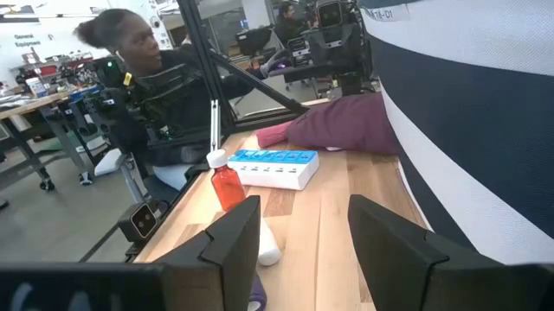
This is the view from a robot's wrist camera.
1. Project the fingertip-to-teal-white-red first-aid box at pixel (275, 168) vector onto the approach axis: how long is it? Roughly is fine. Tell me briefly.
About 36 cm, forward only.
2. Gripper needs to go left or right to reach the teal-white-red first-aid box? Tell me briefly.
The teal-white-red first-aid box? left.
